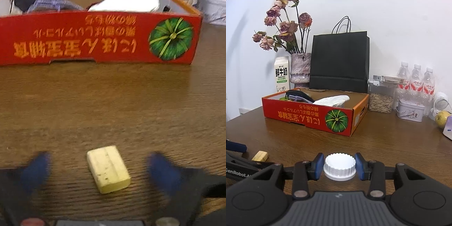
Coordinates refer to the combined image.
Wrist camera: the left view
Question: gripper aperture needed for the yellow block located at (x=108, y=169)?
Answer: approximately 2.3 cm

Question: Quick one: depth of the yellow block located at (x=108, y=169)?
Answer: approximately 14.8 cm

